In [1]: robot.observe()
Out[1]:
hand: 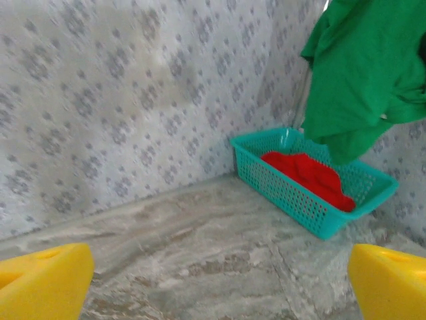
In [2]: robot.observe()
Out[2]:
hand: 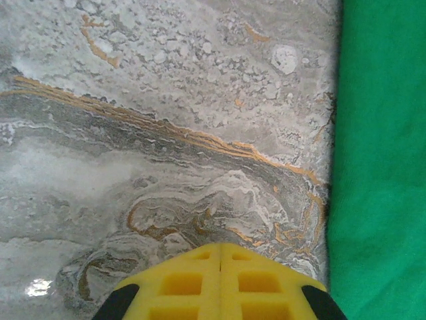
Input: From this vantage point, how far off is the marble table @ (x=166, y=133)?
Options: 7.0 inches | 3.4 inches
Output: 3.4 inches
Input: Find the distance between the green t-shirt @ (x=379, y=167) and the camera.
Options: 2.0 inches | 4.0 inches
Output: 4.0 inches
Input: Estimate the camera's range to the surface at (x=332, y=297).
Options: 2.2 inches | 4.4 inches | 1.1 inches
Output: 4.4 inches
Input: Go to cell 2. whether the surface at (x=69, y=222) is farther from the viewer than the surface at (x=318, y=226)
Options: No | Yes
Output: No
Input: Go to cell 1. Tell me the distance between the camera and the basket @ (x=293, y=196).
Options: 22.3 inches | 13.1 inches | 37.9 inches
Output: 22.3 inches
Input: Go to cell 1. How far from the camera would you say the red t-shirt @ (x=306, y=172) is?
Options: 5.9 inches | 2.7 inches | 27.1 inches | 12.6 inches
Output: 27.1 inches
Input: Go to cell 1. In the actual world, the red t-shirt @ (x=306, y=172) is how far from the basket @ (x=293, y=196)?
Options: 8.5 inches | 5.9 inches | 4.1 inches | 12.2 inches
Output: 5.9 inches
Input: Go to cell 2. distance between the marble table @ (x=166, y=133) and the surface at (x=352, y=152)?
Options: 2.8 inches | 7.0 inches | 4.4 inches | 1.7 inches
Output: 2.8 inches
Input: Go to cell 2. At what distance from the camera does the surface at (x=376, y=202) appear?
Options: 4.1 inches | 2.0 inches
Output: 4.1 inches
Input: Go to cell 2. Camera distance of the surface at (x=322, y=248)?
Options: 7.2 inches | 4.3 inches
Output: 4.3 inches
